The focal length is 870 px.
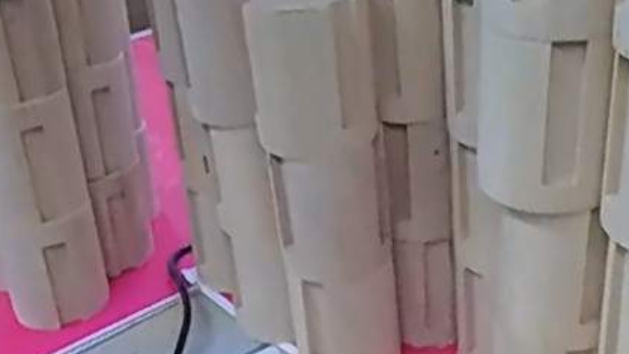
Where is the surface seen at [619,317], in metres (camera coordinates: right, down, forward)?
(0.167, 0.077, 0.470)

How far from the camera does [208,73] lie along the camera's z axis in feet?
2.046

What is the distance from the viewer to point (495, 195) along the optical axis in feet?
1.636

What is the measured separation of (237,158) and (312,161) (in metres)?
0.081

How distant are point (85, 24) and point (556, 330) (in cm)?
46.4

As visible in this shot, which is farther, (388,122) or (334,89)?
(388,122)

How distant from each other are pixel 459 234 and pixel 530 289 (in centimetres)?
10.2

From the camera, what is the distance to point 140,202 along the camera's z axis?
0.830m

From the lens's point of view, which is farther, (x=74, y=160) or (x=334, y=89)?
(x=74, y=160)

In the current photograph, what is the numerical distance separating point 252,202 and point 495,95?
236mm

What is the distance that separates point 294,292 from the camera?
644 mm

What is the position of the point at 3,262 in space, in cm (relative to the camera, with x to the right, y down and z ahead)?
(-26.8, 7.4, 75.9)

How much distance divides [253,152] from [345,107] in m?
0.095

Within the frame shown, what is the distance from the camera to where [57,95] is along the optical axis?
69.0 cm

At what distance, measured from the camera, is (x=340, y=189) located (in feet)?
1.915

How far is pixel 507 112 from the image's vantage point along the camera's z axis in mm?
465

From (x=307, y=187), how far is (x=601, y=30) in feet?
0.754

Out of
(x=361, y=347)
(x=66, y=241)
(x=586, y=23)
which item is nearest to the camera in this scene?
(x=586, y=23)

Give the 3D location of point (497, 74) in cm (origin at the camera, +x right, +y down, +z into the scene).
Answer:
(9.8, -5.5, 46.4)

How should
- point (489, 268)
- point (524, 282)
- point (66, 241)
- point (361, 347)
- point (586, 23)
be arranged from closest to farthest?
point (586, 23)
point (524, 282)
point (489, 268)
point (361, 347)
point (66, 241)

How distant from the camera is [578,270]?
49.3cm

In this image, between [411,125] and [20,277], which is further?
[20,277]

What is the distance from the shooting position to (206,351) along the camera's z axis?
69.8 centimetres
